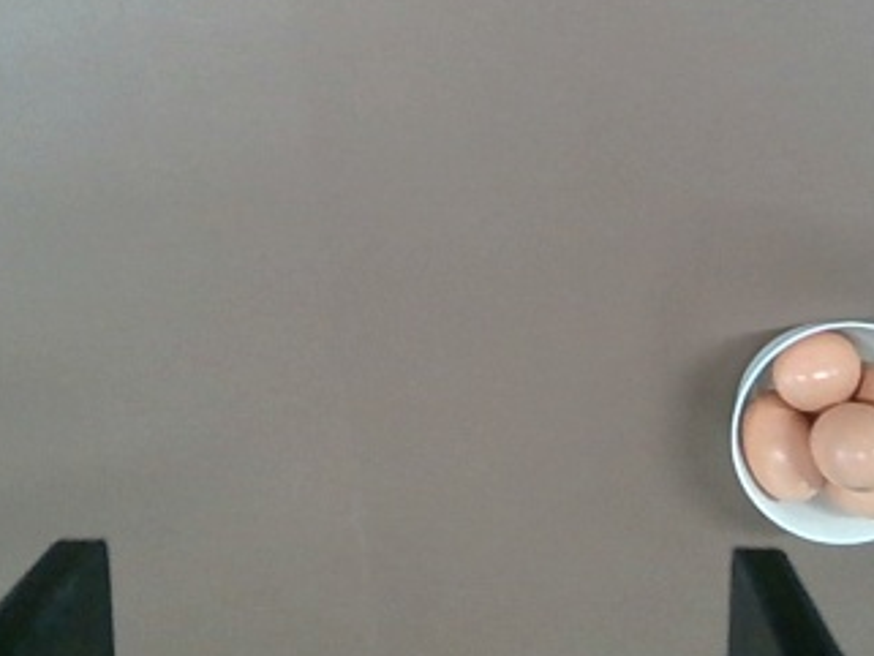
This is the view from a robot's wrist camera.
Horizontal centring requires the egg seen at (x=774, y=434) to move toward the left.
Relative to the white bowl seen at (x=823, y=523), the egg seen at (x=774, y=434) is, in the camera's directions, 1.0 inches to the left, 1.8 inches up and 0.1 inches back.
